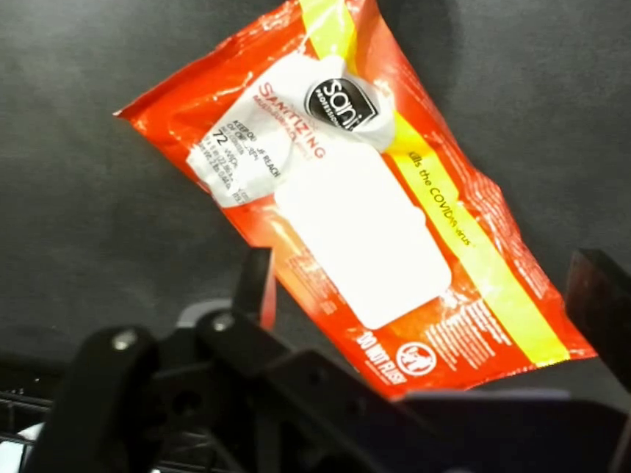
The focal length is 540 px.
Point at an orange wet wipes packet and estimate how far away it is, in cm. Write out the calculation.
Location: (308, 266)
Endpoints: (242, 29), (487, 382)
Apparent span = sqrt((487 - 242)^2 + (382 - 29)^2) = 430 px
Physical span: about 26.4 cm
Distance = focal length * physical span / apparent span = 540 * 26.4 / 430 = 33.2 cm
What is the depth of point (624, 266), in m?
0.367
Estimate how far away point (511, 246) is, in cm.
32.7
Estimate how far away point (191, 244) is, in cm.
37.2
